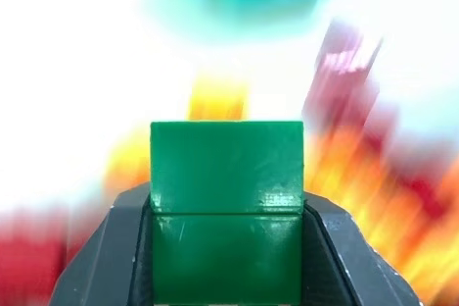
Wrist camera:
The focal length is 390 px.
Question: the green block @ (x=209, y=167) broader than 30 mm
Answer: No

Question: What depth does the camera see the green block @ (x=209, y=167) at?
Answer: About 82 mm.

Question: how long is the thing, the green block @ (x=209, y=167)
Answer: Somewhere around 32 mm.

